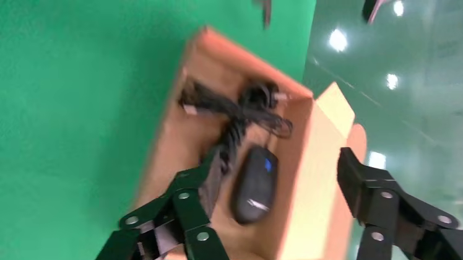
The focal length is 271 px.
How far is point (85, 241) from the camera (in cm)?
26.6
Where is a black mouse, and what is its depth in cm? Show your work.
Pixel: (253, 184)
Opposite edges: (241, 224), (270, 152)
Span in pixels = √((270 − 241)² + (224 − 152)²) = 78 px
Physical span ≈ 10.6 cm
Depth = focal length × physical span ÷ span in pixels = 271 × 10.6 ÷ 78 = 36.8 cm
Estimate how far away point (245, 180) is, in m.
0.359
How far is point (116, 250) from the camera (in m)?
0.086
